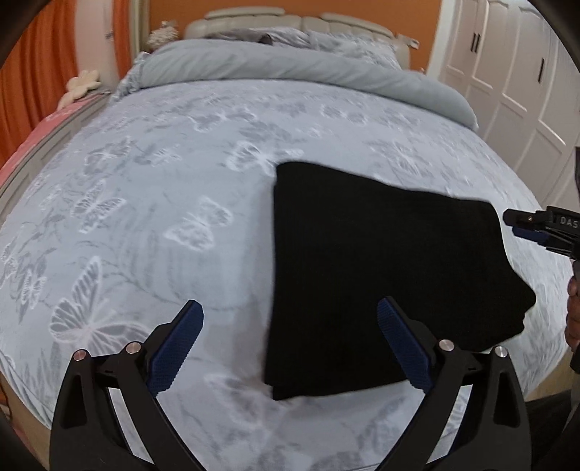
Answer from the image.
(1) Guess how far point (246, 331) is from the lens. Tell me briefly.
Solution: Roughly 0.170 metres.
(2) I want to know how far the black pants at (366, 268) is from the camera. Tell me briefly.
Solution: Its depth is about 0.186 metres.
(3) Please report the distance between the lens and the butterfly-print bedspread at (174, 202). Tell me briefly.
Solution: 0.257 metres or so.
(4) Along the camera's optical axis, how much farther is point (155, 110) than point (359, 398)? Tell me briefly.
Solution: 0.359 metres behind.
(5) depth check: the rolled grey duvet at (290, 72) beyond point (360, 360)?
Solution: yes
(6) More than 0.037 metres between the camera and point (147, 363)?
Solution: yes
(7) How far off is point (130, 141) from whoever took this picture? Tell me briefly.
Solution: About 0.366 metres from the camera.
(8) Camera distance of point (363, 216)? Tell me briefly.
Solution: It's roughly 0.228 metres from the lens.
